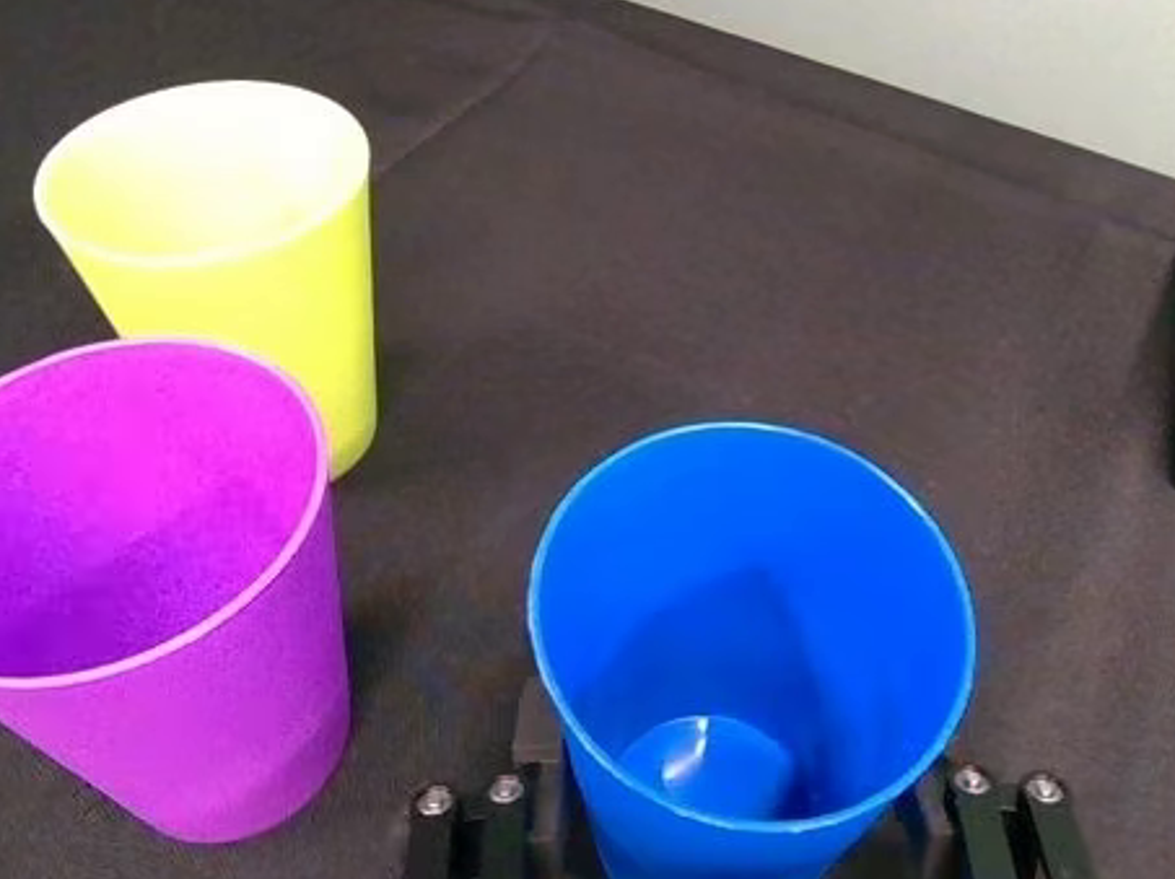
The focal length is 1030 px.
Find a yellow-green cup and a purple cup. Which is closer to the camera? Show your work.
Yellow-green cup: at (206, 208), depth ≈ 23.3 cm
Purple cup: at (97, 548), depth ≈ 18.5 cm
Depths: 18.5 < 23.3
Closer to the camera: purple cup
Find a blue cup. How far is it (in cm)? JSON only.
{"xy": [753, 626], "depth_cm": 18.6}
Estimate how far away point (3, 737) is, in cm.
20.3
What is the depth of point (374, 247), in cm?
31.7
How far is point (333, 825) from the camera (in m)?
0.196
